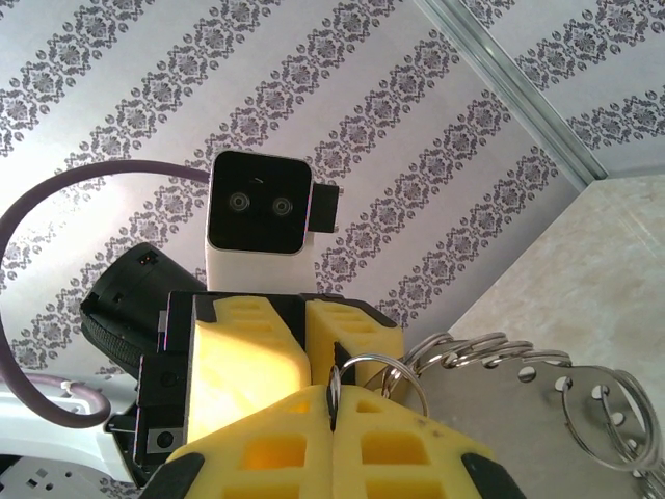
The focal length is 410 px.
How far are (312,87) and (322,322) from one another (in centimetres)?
61.7

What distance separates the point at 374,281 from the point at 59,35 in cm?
63.8

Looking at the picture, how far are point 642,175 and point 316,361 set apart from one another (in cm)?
70.9

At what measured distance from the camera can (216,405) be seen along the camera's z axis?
0.102 metres

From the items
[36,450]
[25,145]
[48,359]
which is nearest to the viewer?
[36,450]

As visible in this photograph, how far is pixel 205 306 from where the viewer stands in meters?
0.133

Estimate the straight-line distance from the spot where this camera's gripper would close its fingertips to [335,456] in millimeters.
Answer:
30

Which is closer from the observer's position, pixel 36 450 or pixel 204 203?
pixel 36 450

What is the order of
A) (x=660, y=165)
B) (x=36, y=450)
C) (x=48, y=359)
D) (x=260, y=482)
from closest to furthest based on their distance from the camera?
(x=260, y=482) → (x=36, y=450) → (x=660, y=165) → (x=48, y=359)

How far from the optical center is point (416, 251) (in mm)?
722

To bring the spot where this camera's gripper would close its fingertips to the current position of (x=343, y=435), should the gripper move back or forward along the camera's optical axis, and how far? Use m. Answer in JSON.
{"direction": "back", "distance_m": 0.024}

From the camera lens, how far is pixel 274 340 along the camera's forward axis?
10.5 cm

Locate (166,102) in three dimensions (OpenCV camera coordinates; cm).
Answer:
(-26.9, -24.5, 65.7)

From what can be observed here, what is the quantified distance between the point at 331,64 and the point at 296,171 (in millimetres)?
567

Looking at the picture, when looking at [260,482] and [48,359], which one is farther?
[48,359]

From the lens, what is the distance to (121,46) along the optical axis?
0.640 m

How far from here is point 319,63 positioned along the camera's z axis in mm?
673

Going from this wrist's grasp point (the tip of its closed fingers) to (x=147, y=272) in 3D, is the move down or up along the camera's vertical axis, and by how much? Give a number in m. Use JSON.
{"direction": "up", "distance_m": 0.024}

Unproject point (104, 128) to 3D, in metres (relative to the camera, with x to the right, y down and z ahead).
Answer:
(-0.368, -0.202, 0.652)

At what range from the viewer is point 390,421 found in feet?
0.241

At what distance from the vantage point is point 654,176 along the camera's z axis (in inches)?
22.21

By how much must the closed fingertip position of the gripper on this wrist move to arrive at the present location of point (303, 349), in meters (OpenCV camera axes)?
(-0.012, 0.003, 0.070)

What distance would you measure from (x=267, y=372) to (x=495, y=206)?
0.707 metres

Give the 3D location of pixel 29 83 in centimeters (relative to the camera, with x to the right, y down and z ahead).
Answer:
(-47.5, -26.7, 63.4)

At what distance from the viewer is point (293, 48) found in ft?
2.185

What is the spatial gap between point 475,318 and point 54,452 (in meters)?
0.555

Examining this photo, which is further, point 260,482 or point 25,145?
point 25,145
